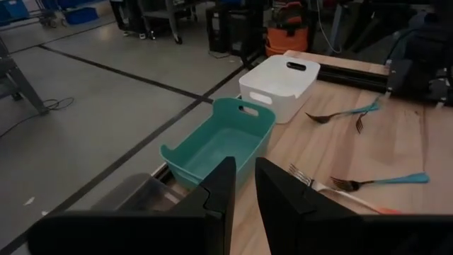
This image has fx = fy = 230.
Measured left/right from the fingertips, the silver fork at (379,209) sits 226 mm right.
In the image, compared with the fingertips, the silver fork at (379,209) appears lower.
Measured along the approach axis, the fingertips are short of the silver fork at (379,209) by 195 mm.
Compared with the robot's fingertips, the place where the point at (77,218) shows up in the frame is lower.
